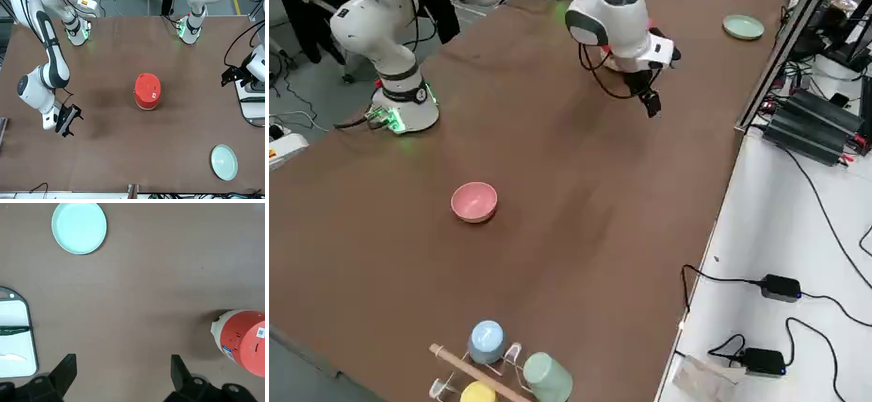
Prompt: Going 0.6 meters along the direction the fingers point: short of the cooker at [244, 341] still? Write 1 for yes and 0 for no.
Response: 0

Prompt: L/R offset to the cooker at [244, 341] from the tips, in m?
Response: 0.303 meters to the right

